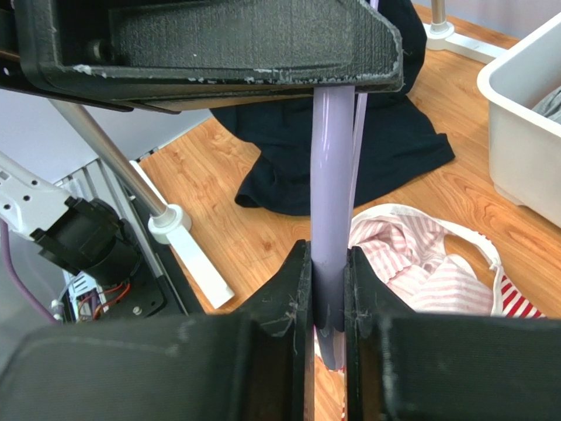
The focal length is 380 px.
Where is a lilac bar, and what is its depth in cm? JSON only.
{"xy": [331, 117], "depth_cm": 9.8}
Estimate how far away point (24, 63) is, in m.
0.085
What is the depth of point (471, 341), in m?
0.033
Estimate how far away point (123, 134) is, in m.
0.730
